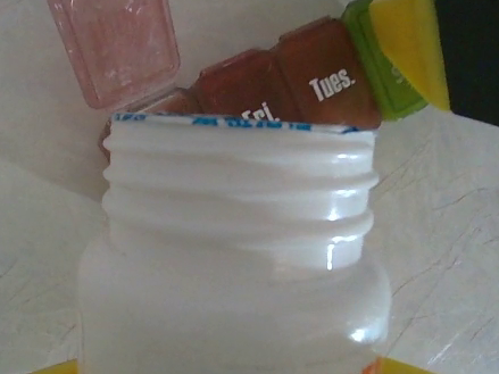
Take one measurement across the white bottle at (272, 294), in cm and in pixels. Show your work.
Actual size ≈ 4.3 cm
Edges: (78, 294), (391, 294)
Size in pixels = 391 - 78 = 313 px
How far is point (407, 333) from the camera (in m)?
0.179
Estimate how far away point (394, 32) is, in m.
0.124
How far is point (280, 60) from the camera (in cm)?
13.3
